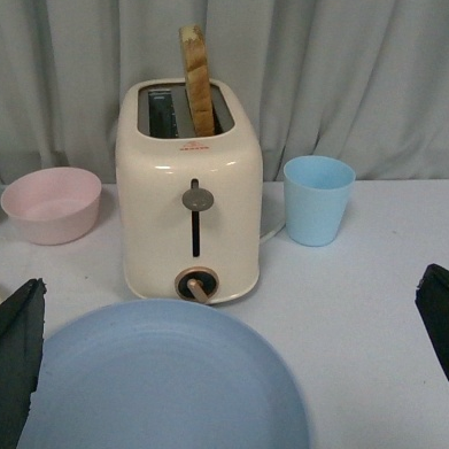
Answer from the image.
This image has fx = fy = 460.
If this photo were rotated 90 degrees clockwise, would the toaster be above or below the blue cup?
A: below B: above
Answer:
B
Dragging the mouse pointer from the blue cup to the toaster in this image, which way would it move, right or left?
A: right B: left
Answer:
B
